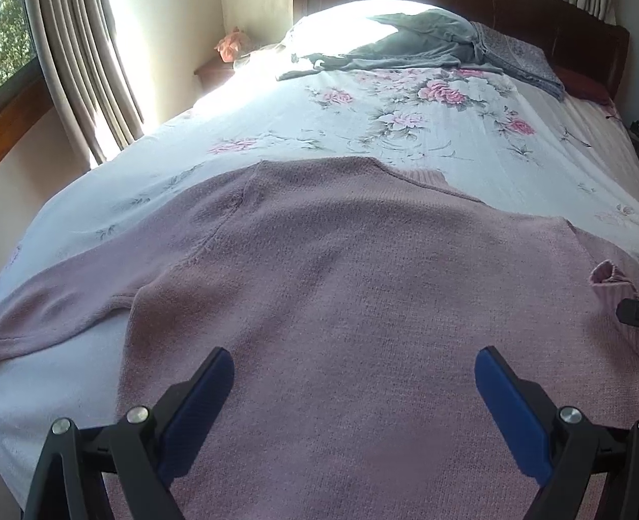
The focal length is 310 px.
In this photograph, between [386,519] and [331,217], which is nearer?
[386,519]

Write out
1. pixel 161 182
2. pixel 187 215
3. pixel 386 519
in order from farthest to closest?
pixel 161 182
pixel 187 215
pixel 386 519

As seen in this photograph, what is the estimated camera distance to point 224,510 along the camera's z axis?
159 mm

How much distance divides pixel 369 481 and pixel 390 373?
7.6 cm

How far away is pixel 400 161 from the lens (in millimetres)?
557

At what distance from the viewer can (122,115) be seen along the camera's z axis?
923mm

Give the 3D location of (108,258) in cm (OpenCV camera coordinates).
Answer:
(-26.7, -0.3, 32.6)

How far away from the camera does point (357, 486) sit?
156 millimetres

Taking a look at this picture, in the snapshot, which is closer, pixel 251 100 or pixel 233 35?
pixel 251 100

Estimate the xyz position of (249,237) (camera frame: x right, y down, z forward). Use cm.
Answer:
(-6.5, -2.1, 28.4)

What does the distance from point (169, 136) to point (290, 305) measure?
63.0 centimetres

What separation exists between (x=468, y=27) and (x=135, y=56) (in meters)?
1.38

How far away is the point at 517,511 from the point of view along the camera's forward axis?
11.6 centimetres

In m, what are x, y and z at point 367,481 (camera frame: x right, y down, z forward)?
(0.026, 0.137, 0.157)

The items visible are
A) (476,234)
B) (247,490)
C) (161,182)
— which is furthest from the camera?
(161,182)

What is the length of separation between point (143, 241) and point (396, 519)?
14.11 inches

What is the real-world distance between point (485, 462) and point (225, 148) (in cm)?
63.5

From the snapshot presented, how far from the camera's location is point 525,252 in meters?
0.24

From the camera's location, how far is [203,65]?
4.836 ft

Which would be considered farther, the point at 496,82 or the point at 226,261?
the point at 496,82

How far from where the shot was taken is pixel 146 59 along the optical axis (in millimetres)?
1075

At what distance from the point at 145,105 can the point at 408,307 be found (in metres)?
1.50

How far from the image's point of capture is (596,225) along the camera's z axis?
0.36 metres
